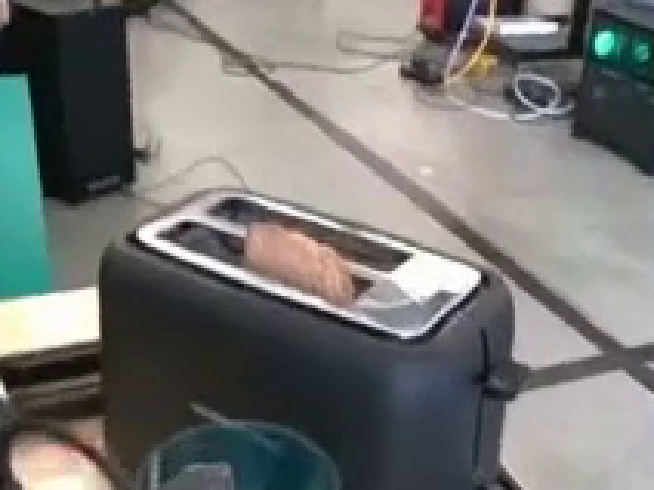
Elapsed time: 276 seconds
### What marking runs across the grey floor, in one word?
Lines

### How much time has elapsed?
The elapsed time is 276 seconds.

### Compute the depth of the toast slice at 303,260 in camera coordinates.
0.59 m

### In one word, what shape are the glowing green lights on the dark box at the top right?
Round

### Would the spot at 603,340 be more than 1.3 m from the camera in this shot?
Yes

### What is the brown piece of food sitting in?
The brown piece of food is in a slot of the toaster.

